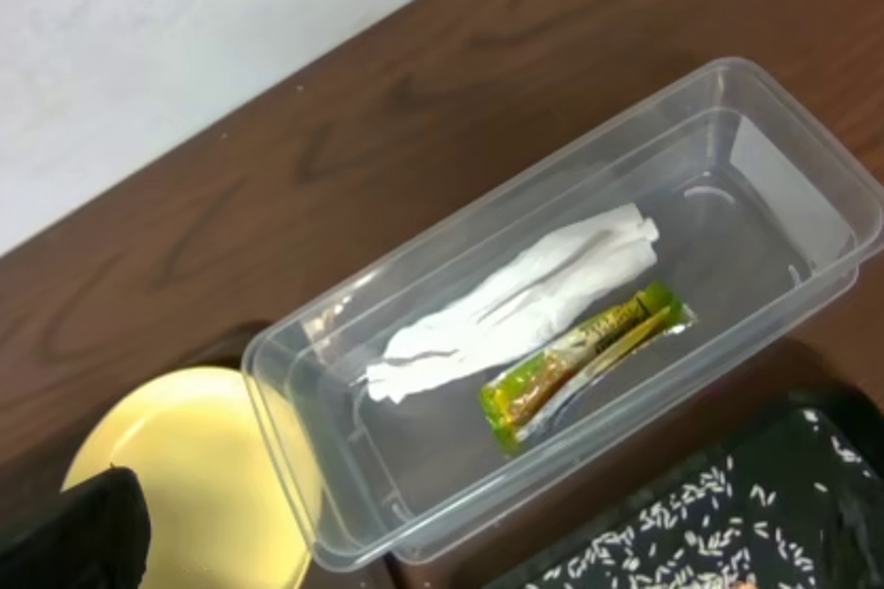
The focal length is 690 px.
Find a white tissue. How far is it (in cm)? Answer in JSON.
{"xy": [590, 255], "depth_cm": 42.3}
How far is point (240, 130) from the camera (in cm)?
55.7
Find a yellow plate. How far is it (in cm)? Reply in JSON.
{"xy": [179, 433], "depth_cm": 46.9}
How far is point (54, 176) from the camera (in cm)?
53.1
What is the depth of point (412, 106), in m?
0.528
